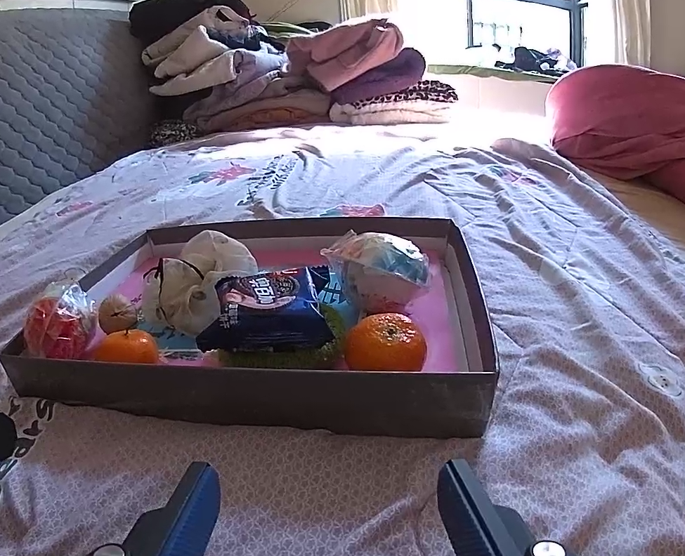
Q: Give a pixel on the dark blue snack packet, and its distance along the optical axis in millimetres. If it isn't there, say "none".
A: (x=265, y=307), 209 millimeters
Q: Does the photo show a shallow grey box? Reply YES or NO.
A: YES
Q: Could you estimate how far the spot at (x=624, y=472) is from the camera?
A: Maybe 156 millimeters.
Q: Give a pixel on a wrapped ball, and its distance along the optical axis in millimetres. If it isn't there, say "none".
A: (x=385, y=277), 251 millimeters
